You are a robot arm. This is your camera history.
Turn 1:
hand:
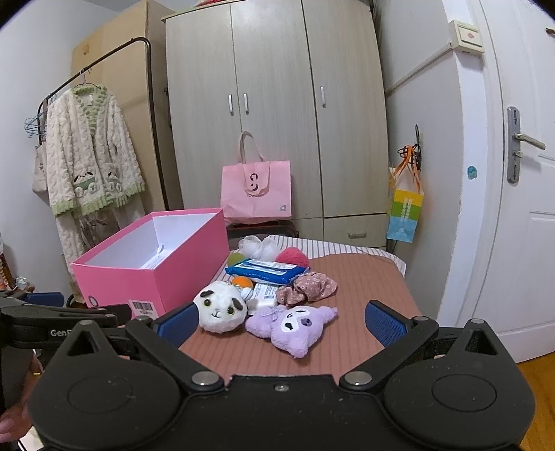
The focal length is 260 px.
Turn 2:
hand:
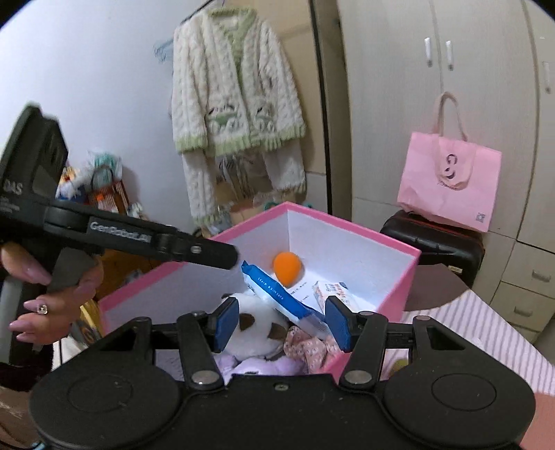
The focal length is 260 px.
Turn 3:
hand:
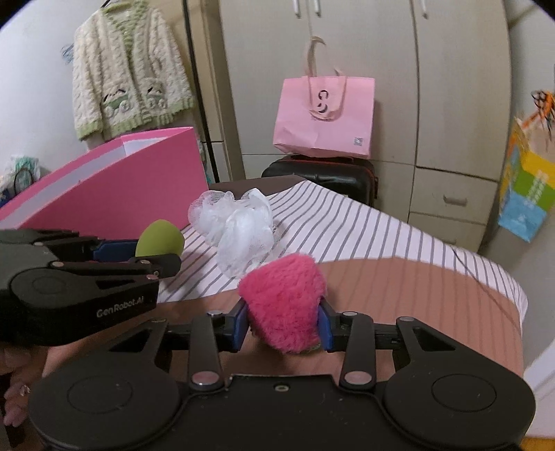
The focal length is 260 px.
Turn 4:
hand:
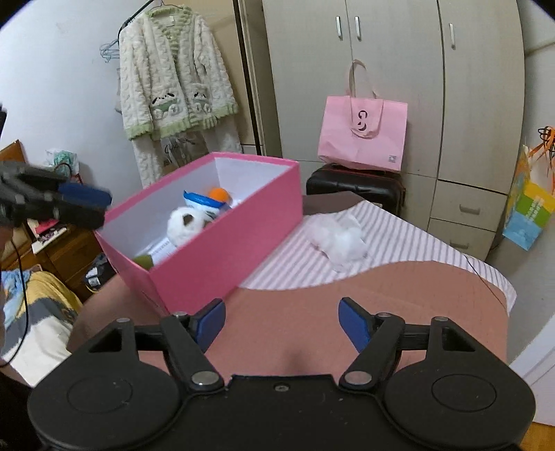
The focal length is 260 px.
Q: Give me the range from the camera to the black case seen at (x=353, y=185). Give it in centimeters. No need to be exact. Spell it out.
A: Eighty-seven centimetres
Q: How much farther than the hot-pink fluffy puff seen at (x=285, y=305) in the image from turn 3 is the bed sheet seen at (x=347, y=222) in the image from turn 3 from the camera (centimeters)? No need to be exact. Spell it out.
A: Fifteen centimetres
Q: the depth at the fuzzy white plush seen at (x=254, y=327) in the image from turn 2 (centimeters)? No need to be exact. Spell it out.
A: Twenty-four centimetres
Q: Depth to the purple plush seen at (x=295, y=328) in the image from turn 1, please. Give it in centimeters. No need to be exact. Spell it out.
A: Thirty-one centimetres
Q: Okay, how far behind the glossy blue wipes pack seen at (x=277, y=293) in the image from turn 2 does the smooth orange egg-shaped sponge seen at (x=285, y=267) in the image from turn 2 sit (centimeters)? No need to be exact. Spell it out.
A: Eleven centimetres
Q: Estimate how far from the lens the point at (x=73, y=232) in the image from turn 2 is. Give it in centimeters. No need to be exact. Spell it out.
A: Ten centimetres
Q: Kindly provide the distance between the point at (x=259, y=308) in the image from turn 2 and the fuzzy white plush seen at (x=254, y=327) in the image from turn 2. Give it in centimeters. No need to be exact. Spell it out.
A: Two centimetres
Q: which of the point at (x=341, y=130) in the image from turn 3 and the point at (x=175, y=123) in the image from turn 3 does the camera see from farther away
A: The point at (x=175, y=123) in the image from turn 3
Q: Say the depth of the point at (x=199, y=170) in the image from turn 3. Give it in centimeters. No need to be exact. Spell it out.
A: Twenty-nine centimetres
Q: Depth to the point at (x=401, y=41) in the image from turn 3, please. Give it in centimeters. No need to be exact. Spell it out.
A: Fifty-six centimetres
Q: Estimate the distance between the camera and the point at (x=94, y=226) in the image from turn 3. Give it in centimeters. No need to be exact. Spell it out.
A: Nineteen centimetres
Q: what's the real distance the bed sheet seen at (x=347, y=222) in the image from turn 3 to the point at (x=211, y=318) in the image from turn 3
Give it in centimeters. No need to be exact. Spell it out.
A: Twenty-one centimetres
